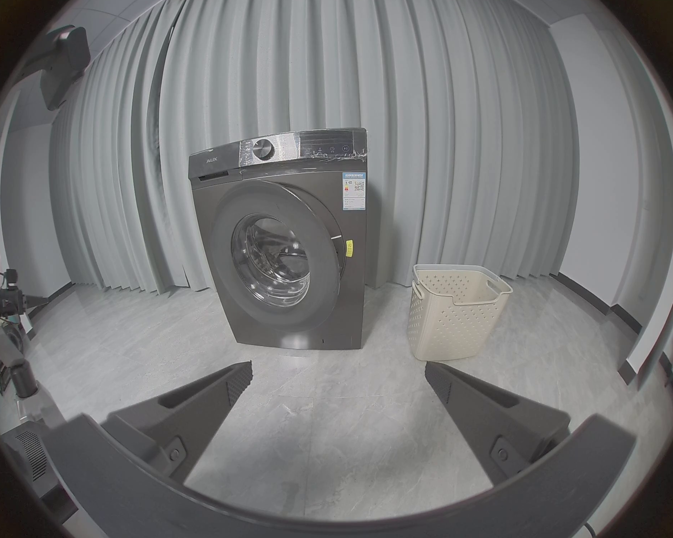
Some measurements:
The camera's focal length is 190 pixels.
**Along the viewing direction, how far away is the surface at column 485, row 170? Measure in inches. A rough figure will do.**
about 37 in

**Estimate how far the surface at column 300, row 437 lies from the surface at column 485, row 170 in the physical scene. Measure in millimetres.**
about 1677 mm

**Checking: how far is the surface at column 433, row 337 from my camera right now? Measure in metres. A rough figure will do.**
about 0.64 m

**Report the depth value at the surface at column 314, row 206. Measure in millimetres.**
about 539 mm

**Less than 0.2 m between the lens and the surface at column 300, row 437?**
no

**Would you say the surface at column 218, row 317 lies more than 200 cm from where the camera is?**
no

